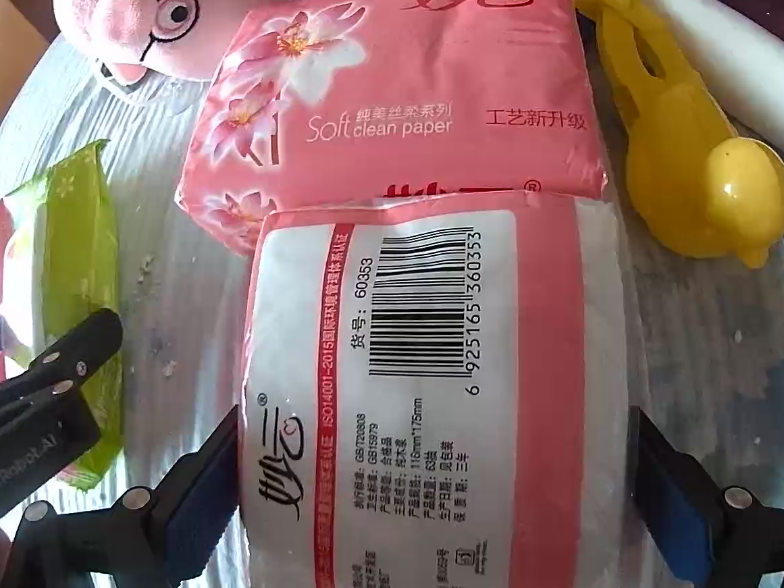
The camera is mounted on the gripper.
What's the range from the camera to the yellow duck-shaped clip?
about 0.103 metres
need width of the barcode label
about 0.021 metres
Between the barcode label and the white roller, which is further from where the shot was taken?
the white roller
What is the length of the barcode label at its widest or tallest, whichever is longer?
about 0.031 metres
